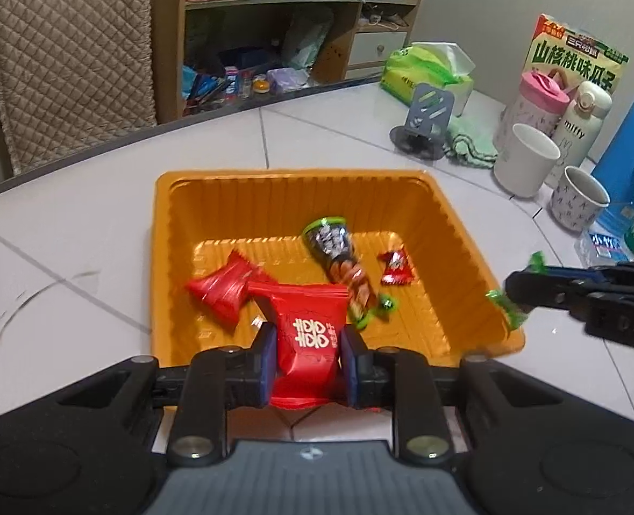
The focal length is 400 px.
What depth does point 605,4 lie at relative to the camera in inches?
29.68

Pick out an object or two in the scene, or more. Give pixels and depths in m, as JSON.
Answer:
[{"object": "patterned cup", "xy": [581, 197], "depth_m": 0.465}, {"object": "small red candy", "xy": [396, 267], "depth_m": 0.384}, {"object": "quilted chair", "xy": [69, 55], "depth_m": 0.752}, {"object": "tissue pack", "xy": [428, 69], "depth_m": 0.606}, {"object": "white mug", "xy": [526, 159], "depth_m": 0.495}, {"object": "red snack packet", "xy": [307, 324], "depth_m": 0.154}]

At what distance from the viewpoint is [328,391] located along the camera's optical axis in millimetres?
139

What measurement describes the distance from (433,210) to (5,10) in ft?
3.197

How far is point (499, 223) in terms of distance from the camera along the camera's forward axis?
494 millimetres

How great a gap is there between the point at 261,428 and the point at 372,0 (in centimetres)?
125.2

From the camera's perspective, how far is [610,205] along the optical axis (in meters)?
0.529

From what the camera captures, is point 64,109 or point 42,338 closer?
point 42,338

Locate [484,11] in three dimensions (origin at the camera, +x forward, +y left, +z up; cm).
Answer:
(105.7, -55.9, 80.2)

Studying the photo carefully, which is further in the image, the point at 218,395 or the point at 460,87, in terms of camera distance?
the point at 460,87

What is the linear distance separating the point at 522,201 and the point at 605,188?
176 millimetres

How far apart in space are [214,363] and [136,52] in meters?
1.049

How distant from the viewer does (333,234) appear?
38.6 cm

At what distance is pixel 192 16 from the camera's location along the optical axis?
3.624 ft

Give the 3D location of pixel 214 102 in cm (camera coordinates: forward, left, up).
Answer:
(104.5, 28.9, 43.5)

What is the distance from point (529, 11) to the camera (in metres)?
0.949

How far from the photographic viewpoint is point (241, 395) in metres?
0.100

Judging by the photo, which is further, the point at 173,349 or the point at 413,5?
the point at 413,5
